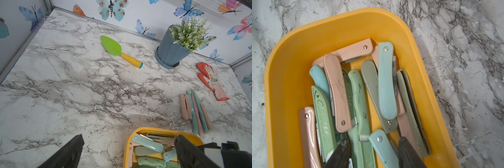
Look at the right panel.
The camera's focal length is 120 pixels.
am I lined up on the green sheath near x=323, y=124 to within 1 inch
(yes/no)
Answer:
no
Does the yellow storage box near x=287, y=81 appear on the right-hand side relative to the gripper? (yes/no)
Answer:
no
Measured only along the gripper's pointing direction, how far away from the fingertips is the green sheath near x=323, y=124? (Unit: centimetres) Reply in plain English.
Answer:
Ignoring sideways offset, the green sheath near x=323, y=124 is ahead of the fingertips along the approach axis by 4.3 centimetres.
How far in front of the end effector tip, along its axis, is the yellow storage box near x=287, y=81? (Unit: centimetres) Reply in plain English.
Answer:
The along-axis distance from the fingertips to the yellow storage box near x=287, y=81 works out to 6.5 centimetres.
